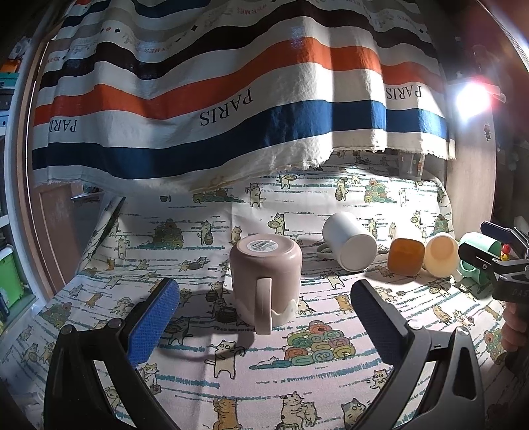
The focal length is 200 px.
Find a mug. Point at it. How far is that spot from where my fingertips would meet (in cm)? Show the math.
Where the fingertips would meet: pixel (263, 273), depth ≈ 13.1 cm
Mug: pixel (265, 263), depth ≈ 19.6 cm
Forward = object depth − fingertip depth = 19.6 − 13.1 = 6.5 cm
Right of the fingertips ≈ 0.2 cm
Down from the fingertips ≈ 0.7 cm
Total distance = √(forward² + right² + down²) = √(6.5² + 0.2² + 0.7²) = 6.5 cm
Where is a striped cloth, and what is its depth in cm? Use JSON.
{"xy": [168, 96], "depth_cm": 34.1}
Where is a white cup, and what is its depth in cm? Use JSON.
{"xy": [349, 244], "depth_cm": 30.6}
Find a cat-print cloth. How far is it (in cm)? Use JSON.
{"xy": [318, 372], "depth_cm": 15.0}
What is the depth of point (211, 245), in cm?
42.1
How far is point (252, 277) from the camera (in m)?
0.20
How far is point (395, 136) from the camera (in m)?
0.43
